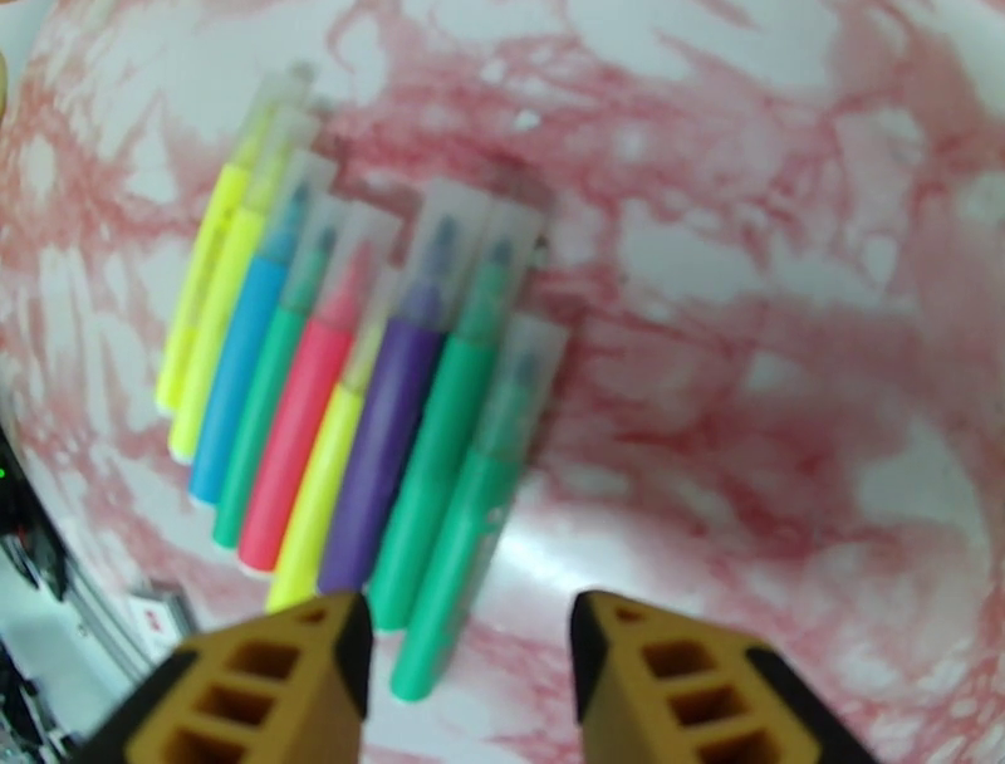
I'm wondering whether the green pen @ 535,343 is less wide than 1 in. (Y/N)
Y

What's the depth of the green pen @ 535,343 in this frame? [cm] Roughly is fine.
approximately 13 cm

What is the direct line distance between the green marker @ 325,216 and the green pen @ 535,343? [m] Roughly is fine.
approximately 0.07 m

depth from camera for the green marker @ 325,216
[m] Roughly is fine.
approximately 0.14 m

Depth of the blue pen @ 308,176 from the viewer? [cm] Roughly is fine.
approximately 15 cm

